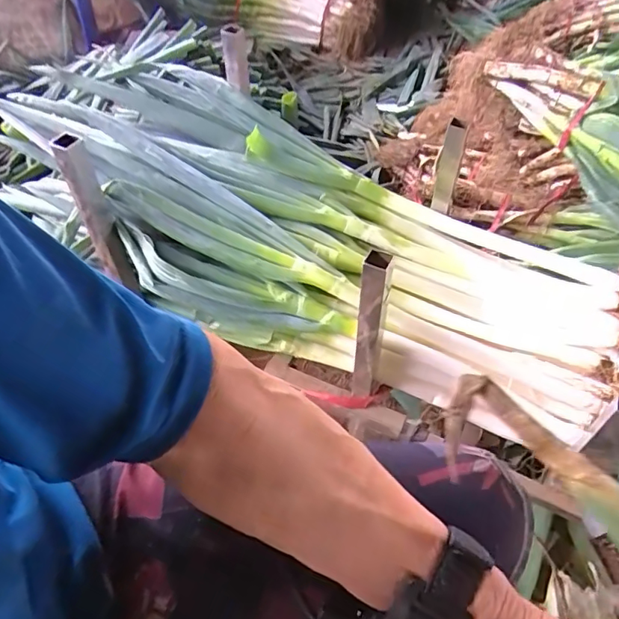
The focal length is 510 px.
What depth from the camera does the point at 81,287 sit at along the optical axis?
236mm

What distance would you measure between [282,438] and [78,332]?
11.5cm

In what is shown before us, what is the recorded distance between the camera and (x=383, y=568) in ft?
0.836

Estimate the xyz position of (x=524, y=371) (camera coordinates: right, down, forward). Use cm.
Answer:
(25.5, 7.3, 60.5)

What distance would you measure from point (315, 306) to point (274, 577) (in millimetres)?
368

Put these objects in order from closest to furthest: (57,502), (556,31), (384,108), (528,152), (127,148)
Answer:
(57,502) < (127,148) < (528,152) < (556,31) < (384,108)

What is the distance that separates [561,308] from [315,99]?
1.024 meters

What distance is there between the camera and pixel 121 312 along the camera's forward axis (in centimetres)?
24.3

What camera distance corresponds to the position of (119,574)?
1.046 ft

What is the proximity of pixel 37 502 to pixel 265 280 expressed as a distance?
0.372 meters

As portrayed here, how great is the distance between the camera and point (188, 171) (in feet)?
2.216

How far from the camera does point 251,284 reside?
63.4 centimetres

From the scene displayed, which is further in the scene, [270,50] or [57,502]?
[270,50]

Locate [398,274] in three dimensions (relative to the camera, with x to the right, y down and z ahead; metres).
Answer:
(0.118, -0.046, 0.676)

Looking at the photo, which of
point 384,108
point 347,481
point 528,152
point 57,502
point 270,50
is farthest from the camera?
point 270,50

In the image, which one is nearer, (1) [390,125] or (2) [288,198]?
(2) [288,198]

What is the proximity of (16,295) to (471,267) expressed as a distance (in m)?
0.607

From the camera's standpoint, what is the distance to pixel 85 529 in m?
0.323

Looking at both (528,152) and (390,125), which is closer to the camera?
(528,152)

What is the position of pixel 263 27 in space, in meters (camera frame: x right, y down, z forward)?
(-0.141, -0.870, 1.596)

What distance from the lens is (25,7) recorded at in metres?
1.493

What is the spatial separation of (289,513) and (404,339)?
378 mm

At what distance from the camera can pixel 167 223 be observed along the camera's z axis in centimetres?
65.8
